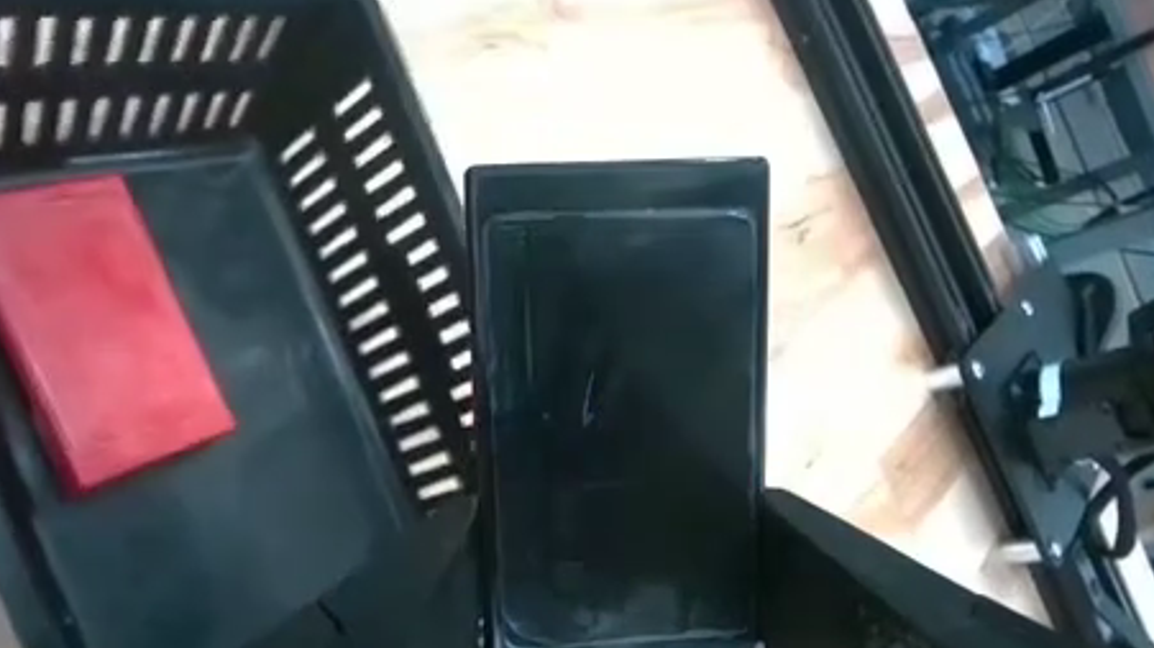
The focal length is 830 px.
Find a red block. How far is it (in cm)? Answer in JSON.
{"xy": [83, 326], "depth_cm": 16.7}
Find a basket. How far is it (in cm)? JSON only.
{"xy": [108, 72], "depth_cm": 17.3}
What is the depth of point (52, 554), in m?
0.168
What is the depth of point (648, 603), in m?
0.099
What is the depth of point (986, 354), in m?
0.451
